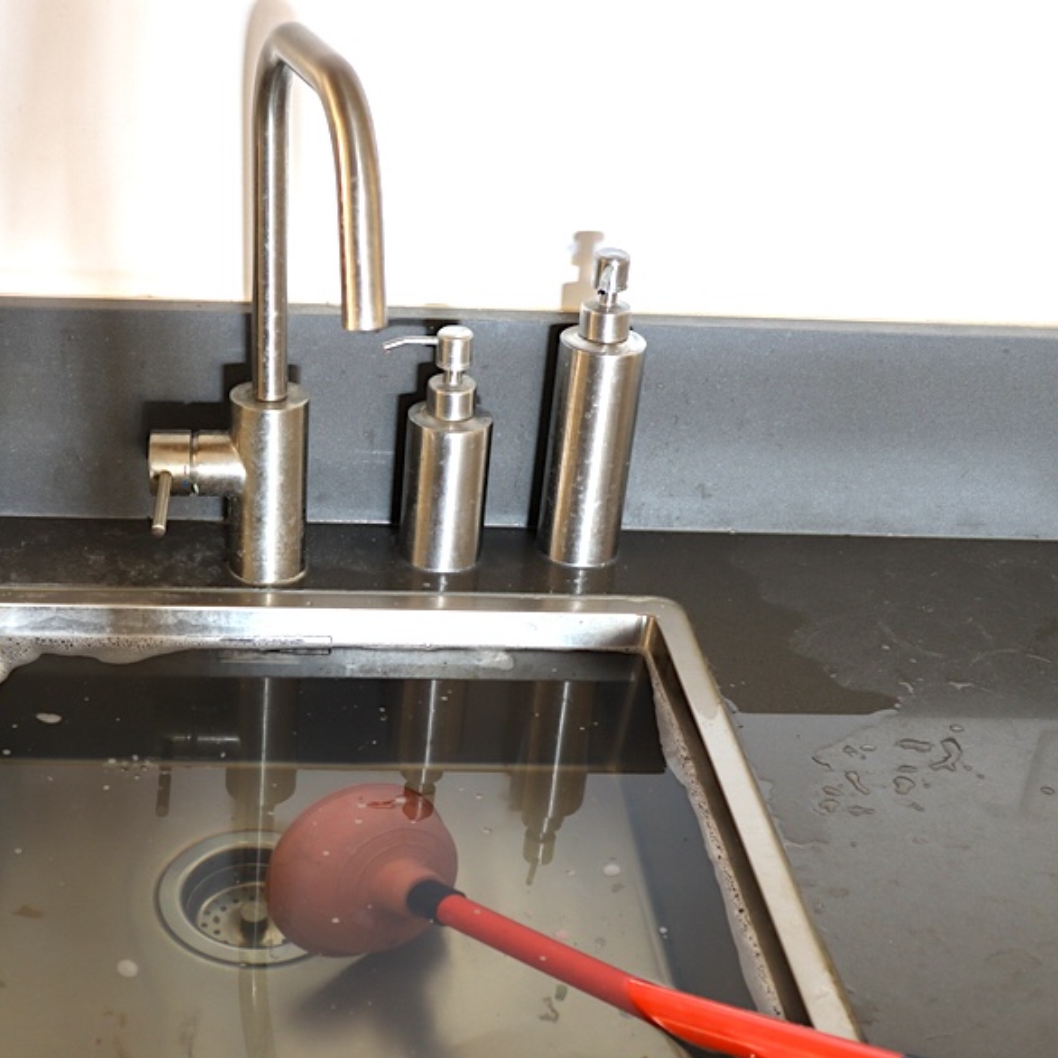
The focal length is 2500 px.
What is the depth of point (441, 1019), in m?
1.121
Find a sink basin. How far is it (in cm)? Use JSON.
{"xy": [165, 847], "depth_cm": 119.7}
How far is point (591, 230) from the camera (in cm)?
130.8
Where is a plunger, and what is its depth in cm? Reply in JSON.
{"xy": [412, 876], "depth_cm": 118.4}
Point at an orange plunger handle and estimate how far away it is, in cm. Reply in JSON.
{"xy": [717, 1020], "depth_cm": 104.3}
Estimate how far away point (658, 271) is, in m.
1.321
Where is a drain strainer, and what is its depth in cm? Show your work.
Pixel: (224, 901)
Edges: (192, 845), (260, 965)
Size in pixels = sqrt((260 - 192)^2 + (965 - 845)^2) = 138 px
Physical size ≈ 6.5 cm
Depth = focal length * physical size / size in pixels = 2500 * 6.5 / 138 = 117.8 cm
